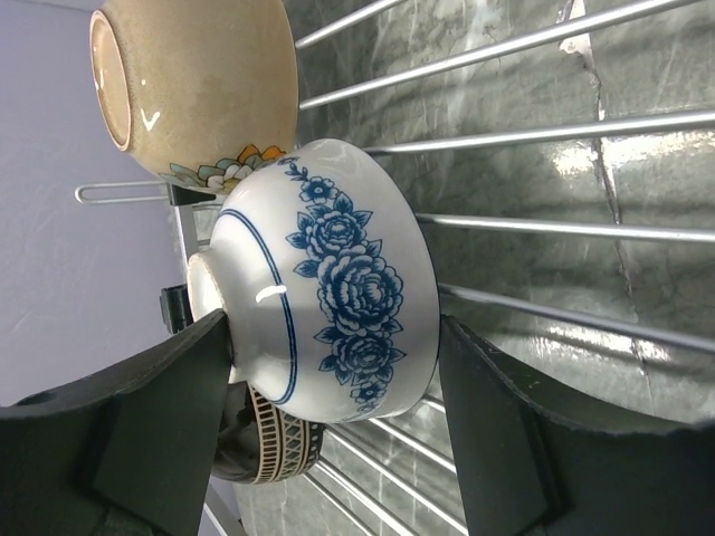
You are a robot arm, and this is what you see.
[request] Can you tell if the spot at pixel column 57, row 476 is closer to the camera than the spot at pixel column 230, row 404?
[reply] yes
[request] Tell me the distance from the viewpoint to the dark patterned bowl located at column 263, row 442. Give it in cm.
[reply] about 21.7 centimetres
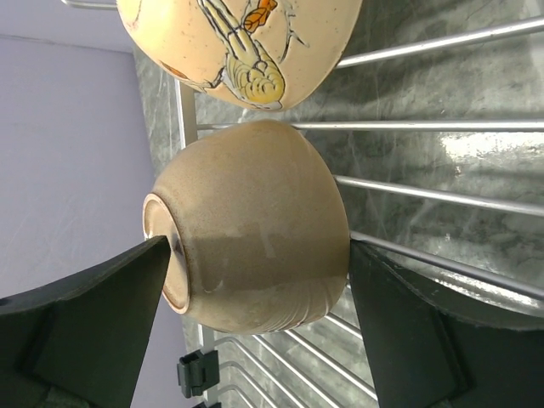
[request] Can you tell if the tan bowl located at column 255, row 229 is closer to the camera than the spot at pixel column 60, row 85?
[reply] yes
[request] Tell me the distance from the viewpoint to the spot at pixel column 50, row 211. Give it in cm.
[reply] about 46.5 centimetres
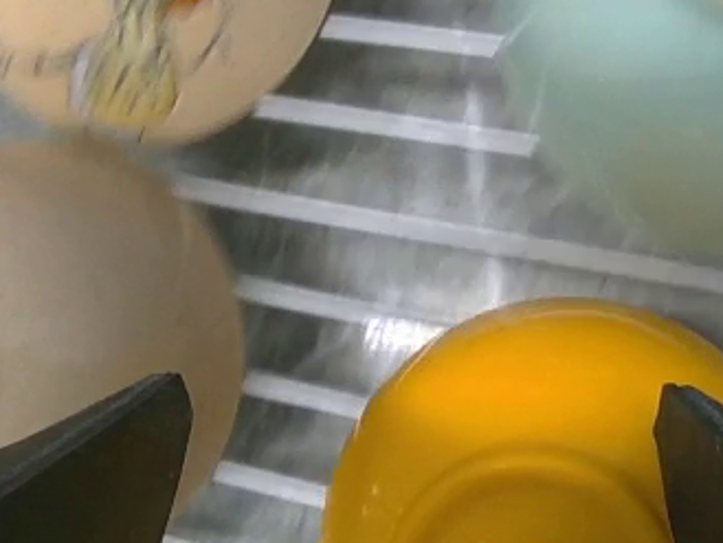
[request] Can you tell if the spot at pixel column 238, row 95 is closer to the camera than the spot at pixel column 620, row 471?
[reply] no
[request] Tell me the distance from the viewpoint to the spot at pixel column 179, row 346. Give it in cm.
[reply] about 20.7 centimetres
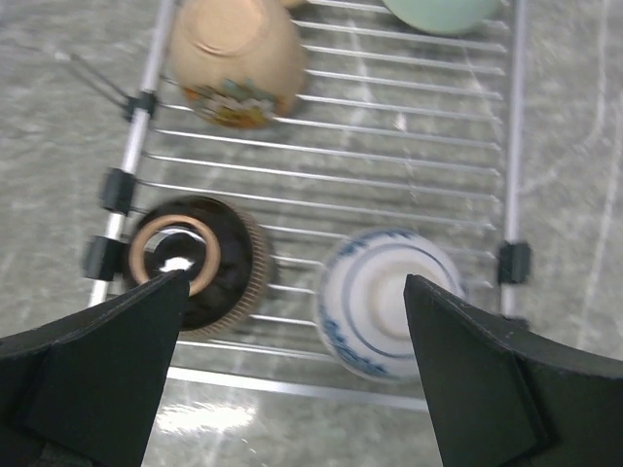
[request] Can you tell if the white-blue bowl located at column 390, row 296 is closer to the camera than the spot at pixel column 526, row 373?
[reply] no
[request] Tell me the distance from the viewpoint to the dark brown bowl located at column 200, row 261. Give it in cm.
[reply] about 24.1 centimetres
